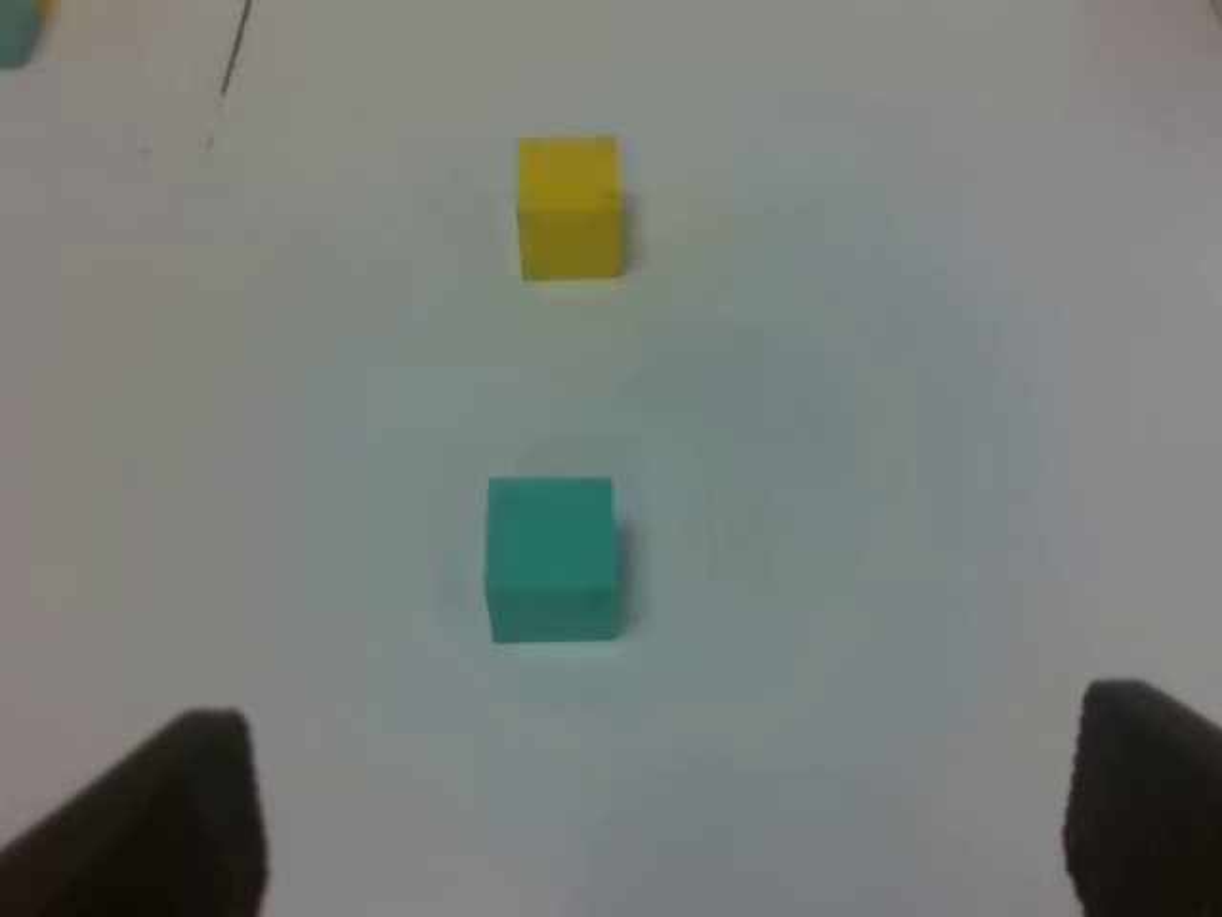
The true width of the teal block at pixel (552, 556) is 4.1 centimetres.
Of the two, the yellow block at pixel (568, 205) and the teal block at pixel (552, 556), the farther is the yellow block.
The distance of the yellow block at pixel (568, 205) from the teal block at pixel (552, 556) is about 15.4 centimetres.
